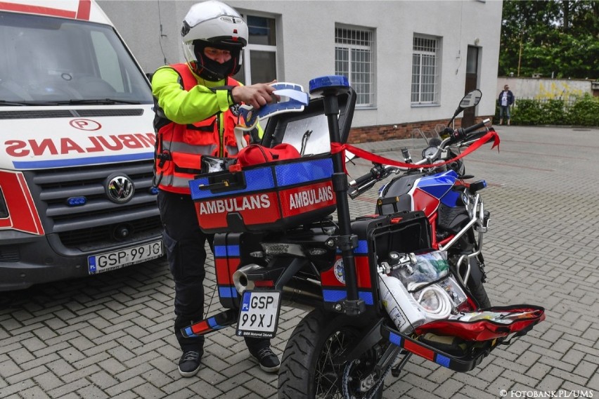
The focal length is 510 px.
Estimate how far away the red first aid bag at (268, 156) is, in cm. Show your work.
Endpoints: (236, 161), (298, 150)
Physical size ≈ 26.3 cm
Size in the image = sqrt((298 - 236)^2 + (161 - 150)^2) = 63 px
Depth = focal length * physical size / size in the image = 510 * 26.3 / 63 = 212.9 cm
